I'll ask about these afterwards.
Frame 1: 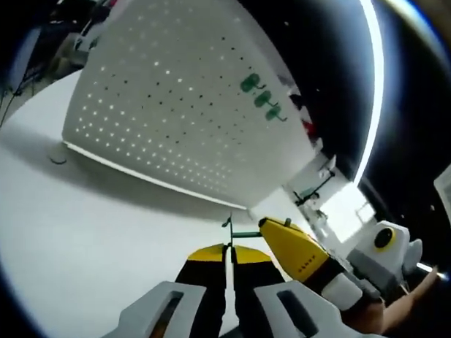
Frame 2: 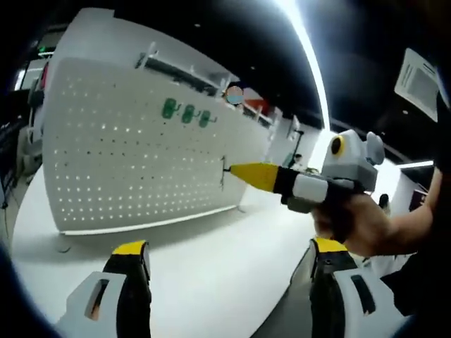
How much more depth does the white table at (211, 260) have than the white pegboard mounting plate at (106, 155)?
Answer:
by 119 mm
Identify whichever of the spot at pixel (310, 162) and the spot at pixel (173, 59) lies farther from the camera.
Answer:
Looks like the spot at pixel (310, 162).
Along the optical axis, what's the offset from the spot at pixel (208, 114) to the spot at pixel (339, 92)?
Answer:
About 1969 mm.
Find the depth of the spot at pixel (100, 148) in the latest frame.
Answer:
Around 203 mm.
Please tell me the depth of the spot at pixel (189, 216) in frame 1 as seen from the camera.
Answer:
About 376 mm from the camera.
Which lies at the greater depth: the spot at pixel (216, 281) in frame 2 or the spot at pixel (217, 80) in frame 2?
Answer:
The more distant is the spot at pixel (217, 80) in frame 2.
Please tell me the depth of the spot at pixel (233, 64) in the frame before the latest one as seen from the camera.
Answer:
Maybe 230 mm.
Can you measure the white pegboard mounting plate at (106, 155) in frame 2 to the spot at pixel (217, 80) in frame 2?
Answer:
3128 mm
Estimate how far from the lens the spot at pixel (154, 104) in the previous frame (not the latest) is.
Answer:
Its depth is about 235 mm.
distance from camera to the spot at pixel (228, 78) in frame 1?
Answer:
I'd say 249 mm.
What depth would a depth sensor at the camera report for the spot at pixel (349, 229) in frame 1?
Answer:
Depth: 3585 mm.
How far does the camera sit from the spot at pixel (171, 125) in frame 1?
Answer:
The camera is 279 mm from the spot at pixel (171, 125) in frame 1.
